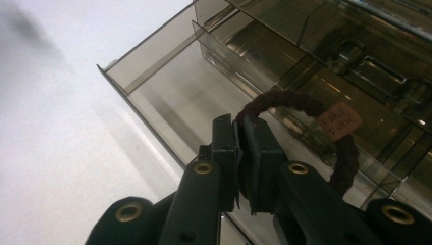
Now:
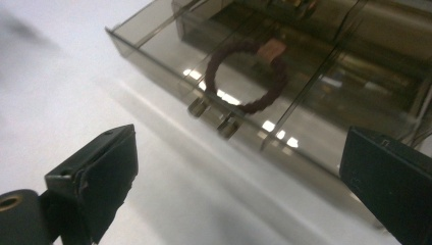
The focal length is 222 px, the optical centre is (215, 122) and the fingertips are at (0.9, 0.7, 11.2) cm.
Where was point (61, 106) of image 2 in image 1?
[56, 141]
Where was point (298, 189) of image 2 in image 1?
out of view
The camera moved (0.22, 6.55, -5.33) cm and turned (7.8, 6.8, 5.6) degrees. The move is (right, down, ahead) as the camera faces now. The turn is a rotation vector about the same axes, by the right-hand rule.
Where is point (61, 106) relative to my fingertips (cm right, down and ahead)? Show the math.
In image 1: (56, 141)
Lens distortion: small
With the camera's turn undone = (56, 141) rotated by (-7.8, -6.8, -5.6) degrees = (11, 195)
Shift in y = 195 - 106 = 89 px
Pixels from centre = 195 - 122 = 73 px
Depth = (focal length * move down - pixels from centre * move ahead) / shift = (222 * 6.55 - 73 * (-5.33)) / 89 = (1454.1 - (-389.09)) / 89 = 1843.19 / 89 = 20.7 cm
Right of the camera = (x - centre x) * depth / focal length = (61 - 215) * 20.7 / 222 = -14.4 cm
Down from the camera = (y - centre y) * depth / focal length = (106 - 122) * 20.7 / 222 = -1.5 cm
From the fingertips = (right, down, depth) - fingertips = (-14.4, -1.5, 20.7) - (0.9, 0.7, 11.2) = (-15.3, -2.2, 9.5) cm
Between the fingers? no
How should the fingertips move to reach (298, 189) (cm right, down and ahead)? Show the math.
In image 1: out of view, so can't triangulate
Depth by eye ~ 16.2 cm
Right of the camera = (x - centre x) * depth / focal length = (298 - 215) * 16.2 / 222 = 6.1 cm
Down from the camera = (y - centre y) * depth / focal length = (189 - 122) * 16.2 / 222 = 4.9 cm
From the fingertips = (right, down, depth) - fingertips = (6.1, 4.9, 16.2) - (0.9, 0.7, 11.2) = (5.2, 4.2, 5.0) cm
Between the fingers? no
